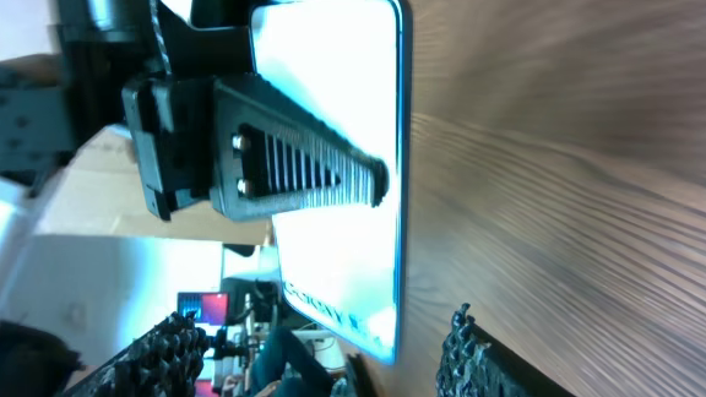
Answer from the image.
Query: Does the phone located at column 332, row 39 lie closer than 5 centimetres to the tips of the claw? Reply YES or NO.
Result: NO.
